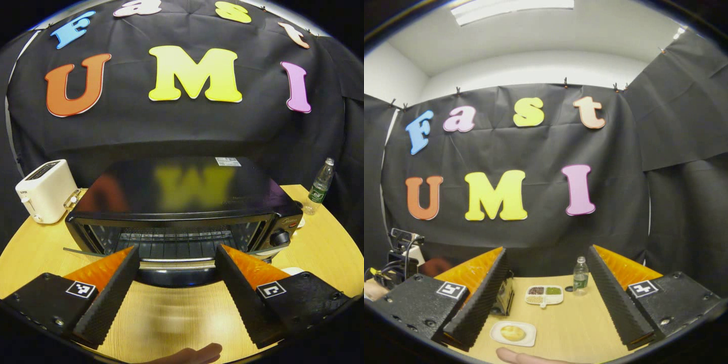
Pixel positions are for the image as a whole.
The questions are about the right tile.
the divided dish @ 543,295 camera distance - 0.53 m
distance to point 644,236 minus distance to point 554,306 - 0.38 m
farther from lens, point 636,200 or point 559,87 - point 559,87
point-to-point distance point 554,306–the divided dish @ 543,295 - 0.08 m
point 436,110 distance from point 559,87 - 0.99 m
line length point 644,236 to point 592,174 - 0.57 m
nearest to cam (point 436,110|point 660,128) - point 660,128
